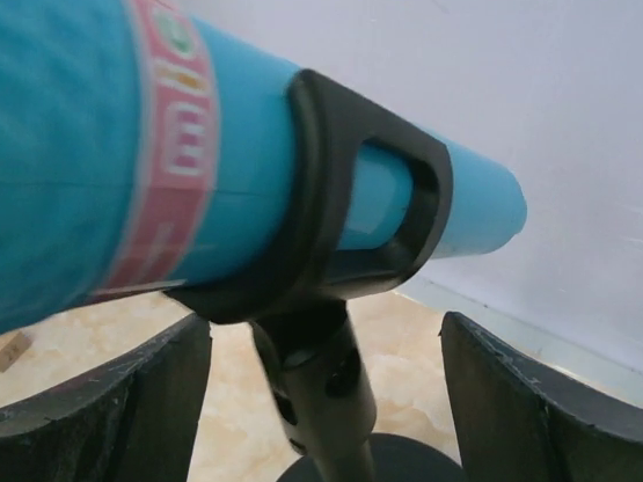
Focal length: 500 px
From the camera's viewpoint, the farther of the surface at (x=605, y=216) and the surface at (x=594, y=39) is the surface at (x=605, y=216).
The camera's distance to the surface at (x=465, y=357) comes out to 5 in.
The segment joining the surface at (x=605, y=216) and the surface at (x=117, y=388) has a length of 9 in.
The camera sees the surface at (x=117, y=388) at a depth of 4 in.
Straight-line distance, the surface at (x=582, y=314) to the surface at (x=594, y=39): 6 in.
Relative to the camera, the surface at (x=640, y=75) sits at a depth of 8 in.
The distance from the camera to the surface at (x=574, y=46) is 8 in.
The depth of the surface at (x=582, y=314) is 11 in.
